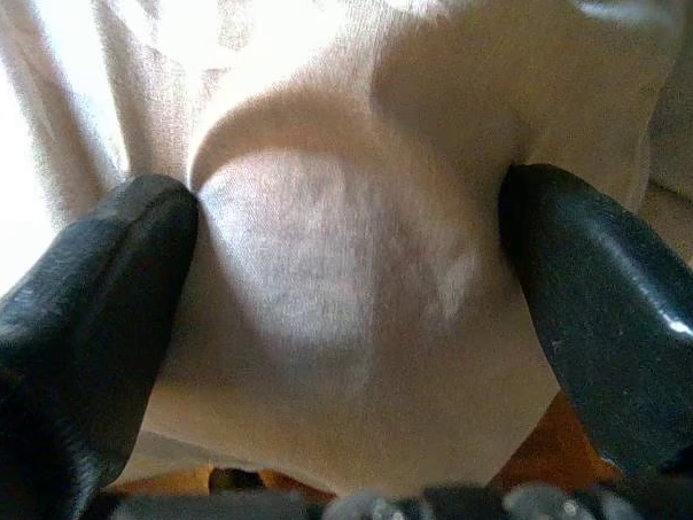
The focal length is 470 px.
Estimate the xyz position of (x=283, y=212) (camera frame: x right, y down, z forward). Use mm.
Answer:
(-11, -8, 81)

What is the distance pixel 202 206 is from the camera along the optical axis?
0.086 meters

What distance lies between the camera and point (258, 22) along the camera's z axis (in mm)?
81

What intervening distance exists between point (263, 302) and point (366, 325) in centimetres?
1.9

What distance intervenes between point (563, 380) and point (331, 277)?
0.138 ft

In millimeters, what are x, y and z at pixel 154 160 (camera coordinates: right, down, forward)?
(-37, -19, 90)

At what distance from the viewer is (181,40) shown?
86 mm

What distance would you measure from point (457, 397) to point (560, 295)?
0.029 metres

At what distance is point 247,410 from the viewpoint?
8.7 cm

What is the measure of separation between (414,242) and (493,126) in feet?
0.085

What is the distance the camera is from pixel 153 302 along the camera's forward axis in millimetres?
74

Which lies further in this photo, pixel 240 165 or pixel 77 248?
pixel 240 165

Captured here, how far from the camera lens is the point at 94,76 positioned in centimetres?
8.7

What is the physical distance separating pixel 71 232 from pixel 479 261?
0.215 feet

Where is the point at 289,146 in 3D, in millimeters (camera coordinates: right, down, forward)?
(-10, -19, 79)

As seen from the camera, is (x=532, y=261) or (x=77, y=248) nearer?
(x=77, y=248)

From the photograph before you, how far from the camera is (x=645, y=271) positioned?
6.0 cm

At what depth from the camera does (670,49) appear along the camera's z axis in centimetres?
10.2

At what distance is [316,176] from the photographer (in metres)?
0.079

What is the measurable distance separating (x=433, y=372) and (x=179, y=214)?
5.3 centimetres
